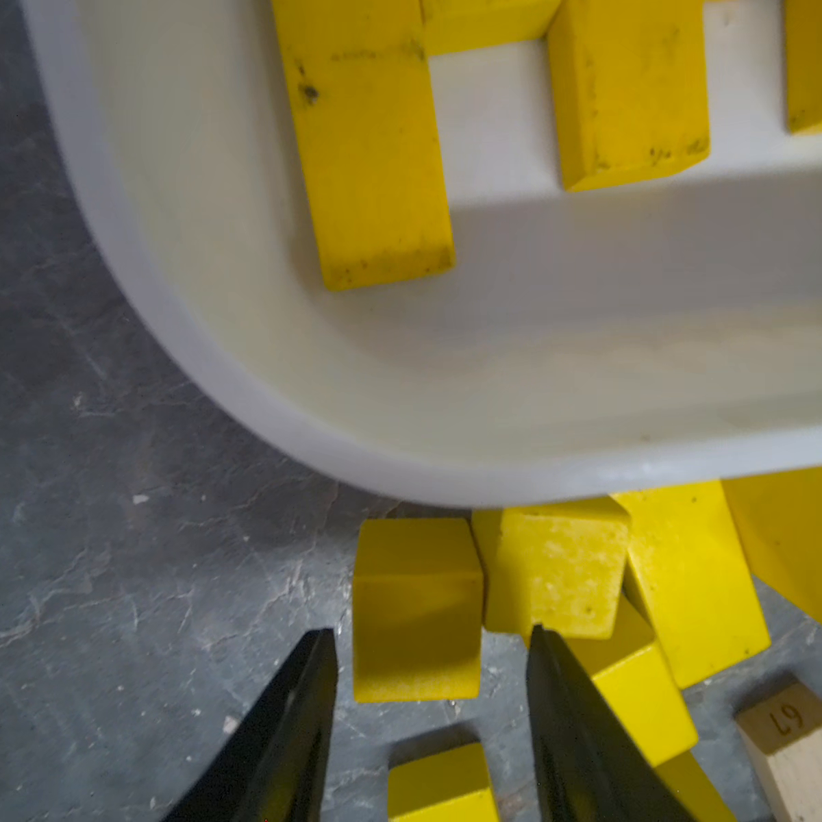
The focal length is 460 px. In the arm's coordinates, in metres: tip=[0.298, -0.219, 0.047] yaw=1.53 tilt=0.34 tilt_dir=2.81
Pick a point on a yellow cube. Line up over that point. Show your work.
Yellow cube: pixel (416, 611)
Where the gripper would land: (424, 637)
Error right in the image ≈ -0.001 m
Error up in the image ≈ 0.005 m
Image right, in the arm's axes = (cos(yaw), sin(yaw)) = (cos(1.53), sin(1.53)) = (0.041, 0.999)
Image up, in the arm's axes = (-sin(yaw), cos(yaw)) = (-0.999, 0.041)
Move = error right × image right + error up × image up = -0.001 × (0.041, 0.999) + 0.005 × (-0.999, 0.041) = (-0.005, -0.001) m
New position = tip + move = (0.298, -0.219) + (-0.005, -0.001) = (0.293, -0.220) m
Distance to move = √((-0.005)² + (-0.001)²) = 0.005 m
Lined up already (within 0.02 m)? 0.005 < 0.02, so yes
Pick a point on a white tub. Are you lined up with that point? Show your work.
White tub: pixel (262, 405)
Where the gripper would land: (424, 637)
Error right in the image ≈ -0.023 m
Error up in the image ≈ 0.054 m
Image right, in the arm's axes = (cos(yaw), sin(yaw)) = (cos(1.53), sin(1.53)) = (0.041, 0.999)
Image up, in the arm's axes = (-sin(yaw), cos(yaw)) = (-0.999, 0.041)
Move = error right × image right + error up × image up = -0.023 × (0.041, 0.999) + 0.054 × (-0.999, 0.041) = (-0.055, -0.021) m
New position = tip + move = (0.298, -0.219) + (-0.055, -0.021) = (0.243, -0.240) m
Distance to move = √((-0.055)² + (-0.021)²) = 0.059 m
Lined up (within 0.02 m)? 0.059 ≥ 0.02, so no
